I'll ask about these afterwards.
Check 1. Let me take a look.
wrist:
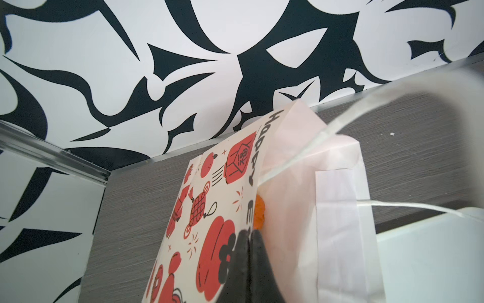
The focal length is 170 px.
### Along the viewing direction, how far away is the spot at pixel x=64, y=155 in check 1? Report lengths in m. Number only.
0.414

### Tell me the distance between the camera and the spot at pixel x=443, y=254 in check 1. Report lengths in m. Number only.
0.252

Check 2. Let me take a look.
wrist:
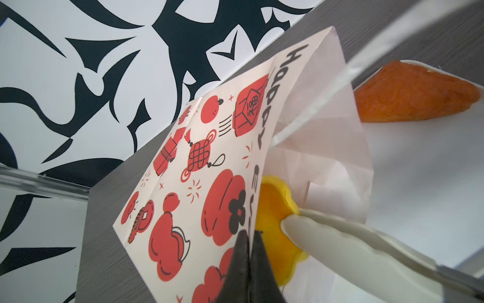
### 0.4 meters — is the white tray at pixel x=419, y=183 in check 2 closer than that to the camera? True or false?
true

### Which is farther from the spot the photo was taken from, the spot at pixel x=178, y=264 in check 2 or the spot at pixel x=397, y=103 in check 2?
spot at pixel x=397, y=103 in check 2

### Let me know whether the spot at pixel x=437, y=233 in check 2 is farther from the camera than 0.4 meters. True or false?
false

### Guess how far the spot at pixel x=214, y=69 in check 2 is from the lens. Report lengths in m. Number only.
0.466

